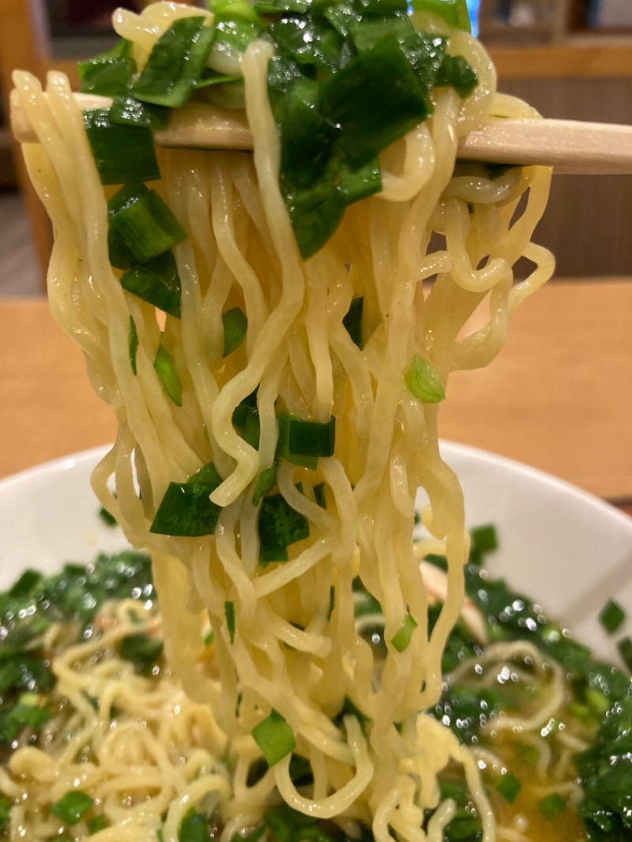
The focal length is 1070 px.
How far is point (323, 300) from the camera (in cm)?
18.4
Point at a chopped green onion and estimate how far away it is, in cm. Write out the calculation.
Position in the image: (374, 101)
Opposite edges: (349, 162), (398, 42)
Size in pixels = sqrt((398 - 349)**2 + (162 - 42)**2) = 130 px
Actual size ~ 2.0 cm
Distance = focal length * actual size / size in pixels = 1070 * 2.0 / 130 = 16.5 cm
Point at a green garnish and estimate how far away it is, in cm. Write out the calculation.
Position in the image: (175, 63)
Opposite edges: (150, 102), (204, 17)
Size in pixels = sqrt((204 - 150)**2 + (102 - 17)**2) = 101 px
Actual size ~ 1.6 cm
Distance = focal length * actual size / size in pixels = 1070 * 1.6 / 101 = 17.0 cm
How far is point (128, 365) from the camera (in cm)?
18.4
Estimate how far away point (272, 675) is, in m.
0.22
